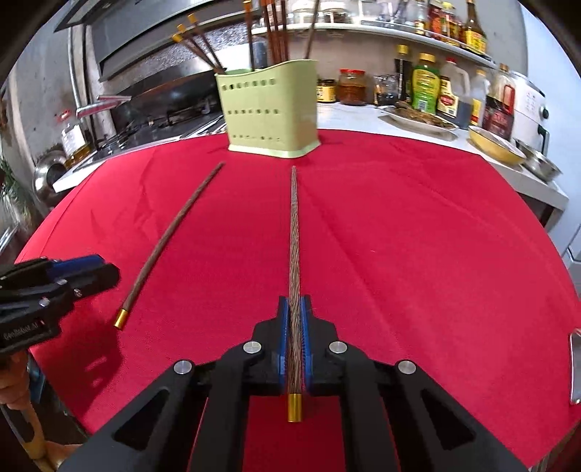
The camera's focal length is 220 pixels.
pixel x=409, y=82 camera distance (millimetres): 524
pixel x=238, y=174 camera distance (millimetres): 266
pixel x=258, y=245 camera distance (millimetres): 175
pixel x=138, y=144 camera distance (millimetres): 486
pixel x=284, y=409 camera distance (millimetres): 93
